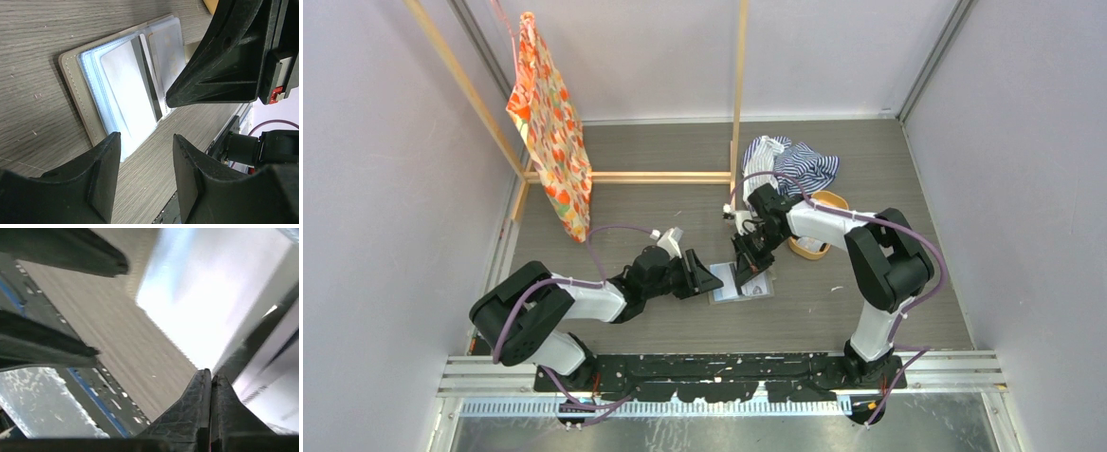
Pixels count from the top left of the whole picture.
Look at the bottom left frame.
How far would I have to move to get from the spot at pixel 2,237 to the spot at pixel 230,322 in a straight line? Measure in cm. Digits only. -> 10.7
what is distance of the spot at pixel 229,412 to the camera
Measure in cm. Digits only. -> 9.4
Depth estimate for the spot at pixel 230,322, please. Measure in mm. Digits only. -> 143
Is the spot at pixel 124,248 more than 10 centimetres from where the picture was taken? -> Yes
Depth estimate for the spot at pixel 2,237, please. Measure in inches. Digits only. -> 6.4
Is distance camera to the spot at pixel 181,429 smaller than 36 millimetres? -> No
